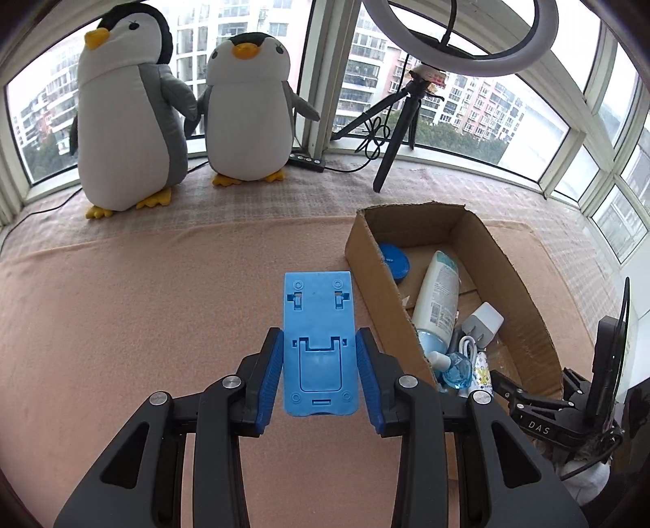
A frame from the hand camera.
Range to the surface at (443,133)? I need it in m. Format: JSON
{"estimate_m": 0.453}
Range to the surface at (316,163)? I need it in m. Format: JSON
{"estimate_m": 0.364}
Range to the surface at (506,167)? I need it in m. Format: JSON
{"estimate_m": 0.560}
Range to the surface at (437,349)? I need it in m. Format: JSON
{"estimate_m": 0.186}
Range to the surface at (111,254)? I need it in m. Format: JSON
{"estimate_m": 0.218}
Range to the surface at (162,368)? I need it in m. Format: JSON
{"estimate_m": 0.167}
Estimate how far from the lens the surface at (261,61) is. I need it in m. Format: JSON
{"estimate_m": 0.200}
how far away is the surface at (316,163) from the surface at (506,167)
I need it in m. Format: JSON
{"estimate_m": 0.626}
